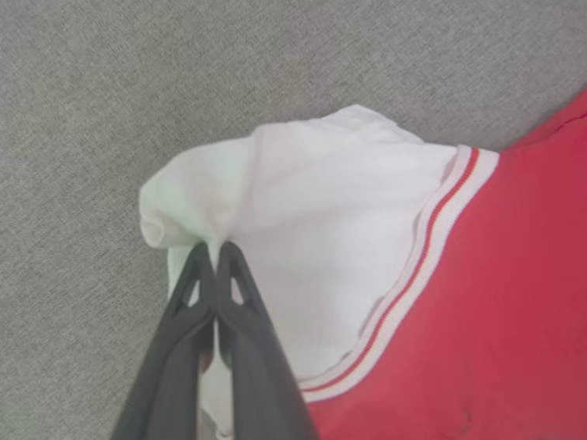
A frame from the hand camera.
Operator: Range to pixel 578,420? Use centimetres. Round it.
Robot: 19 cm, roughly.
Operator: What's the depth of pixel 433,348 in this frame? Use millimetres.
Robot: Somewhere near 186 mm.
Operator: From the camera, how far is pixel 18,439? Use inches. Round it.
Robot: That's 6 in.
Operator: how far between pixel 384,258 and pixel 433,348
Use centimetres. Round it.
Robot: Close to 5 cm.
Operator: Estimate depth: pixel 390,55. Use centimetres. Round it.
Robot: Close to 18 cm.
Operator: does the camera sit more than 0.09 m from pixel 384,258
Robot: yep
